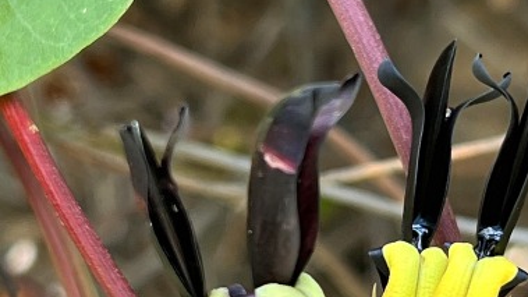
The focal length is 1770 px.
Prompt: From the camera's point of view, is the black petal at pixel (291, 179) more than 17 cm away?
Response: yep

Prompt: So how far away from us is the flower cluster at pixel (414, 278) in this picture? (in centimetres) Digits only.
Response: 22.0

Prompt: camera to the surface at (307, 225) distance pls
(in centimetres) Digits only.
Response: 22.6

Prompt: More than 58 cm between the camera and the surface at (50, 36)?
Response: nope

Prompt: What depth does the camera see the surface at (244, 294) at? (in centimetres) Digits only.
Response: 22.3

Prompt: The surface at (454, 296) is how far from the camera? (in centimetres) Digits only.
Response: 21.8

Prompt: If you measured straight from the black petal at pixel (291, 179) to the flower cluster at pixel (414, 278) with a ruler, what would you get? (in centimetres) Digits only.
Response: 2.0

